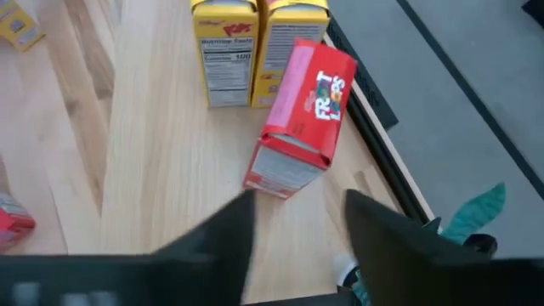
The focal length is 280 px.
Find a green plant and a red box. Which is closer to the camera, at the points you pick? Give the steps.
Green plant: pixel (476, 212), depth ≈ 21.4 cm
Red box: pixel (299, 119), depth ≈ 14.1 cm
Compare the depths: 14.1 < 21.4
Answer: red box
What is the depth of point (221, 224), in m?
0.073
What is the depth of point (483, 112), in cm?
163.0
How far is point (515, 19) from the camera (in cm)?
193.3
